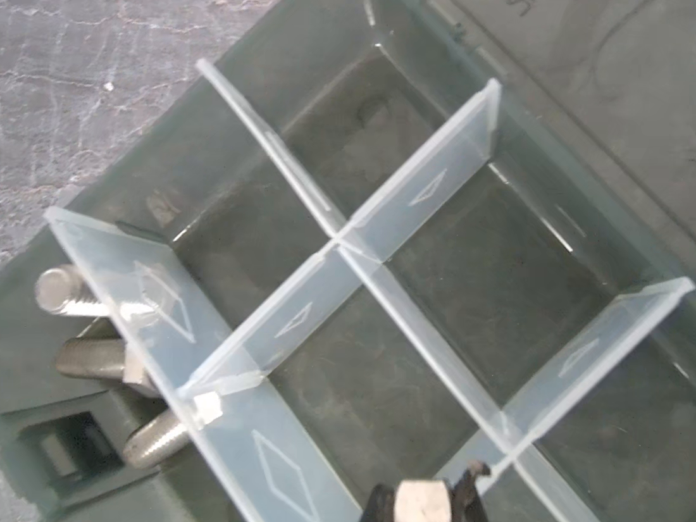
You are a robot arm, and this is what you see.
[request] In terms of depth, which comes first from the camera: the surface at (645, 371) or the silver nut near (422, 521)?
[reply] The silver nut near (422, 521)
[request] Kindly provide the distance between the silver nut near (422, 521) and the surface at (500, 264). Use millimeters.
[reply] 108 millimeters
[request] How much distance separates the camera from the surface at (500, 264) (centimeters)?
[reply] 16.6 centimeters
